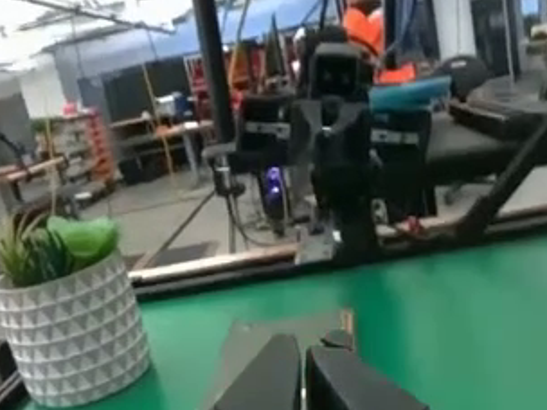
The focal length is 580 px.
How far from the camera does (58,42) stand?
494.9cm

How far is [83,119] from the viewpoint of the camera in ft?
16.270

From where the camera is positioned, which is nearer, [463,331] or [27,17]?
[463,331]

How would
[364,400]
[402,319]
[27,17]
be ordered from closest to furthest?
[364,400], [402,319], [27,17]

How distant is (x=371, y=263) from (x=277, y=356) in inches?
26.22

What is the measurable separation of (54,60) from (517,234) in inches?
194.26

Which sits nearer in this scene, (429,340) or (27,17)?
(429,340)

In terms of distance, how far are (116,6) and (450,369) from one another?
495.4 cm

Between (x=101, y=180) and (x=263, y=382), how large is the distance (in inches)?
204.08

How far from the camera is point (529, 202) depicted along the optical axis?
79.3 cm

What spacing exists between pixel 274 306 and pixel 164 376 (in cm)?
16.6

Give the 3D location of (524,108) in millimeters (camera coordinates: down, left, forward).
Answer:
(-165, -435, 1049)

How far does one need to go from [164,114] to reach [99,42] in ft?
2.634

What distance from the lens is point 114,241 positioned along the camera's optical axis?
578 mm

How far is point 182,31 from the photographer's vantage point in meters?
5.139

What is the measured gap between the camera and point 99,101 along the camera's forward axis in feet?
16.623

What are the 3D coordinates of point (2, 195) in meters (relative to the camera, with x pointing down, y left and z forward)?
(-0.076, 2.146, 4.533)

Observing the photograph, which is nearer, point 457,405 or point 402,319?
point 457,405

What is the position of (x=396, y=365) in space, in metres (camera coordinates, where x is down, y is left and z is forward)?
(0.139, -0.106, 0.497)

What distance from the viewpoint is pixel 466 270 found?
2.177ft

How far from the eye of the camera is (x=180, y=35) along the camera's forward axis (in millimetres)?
5145

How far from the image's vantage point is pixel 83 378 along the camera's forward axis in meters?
0.539

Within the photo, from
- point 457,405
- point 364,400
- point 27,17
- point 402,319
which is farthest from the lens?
point 27,17
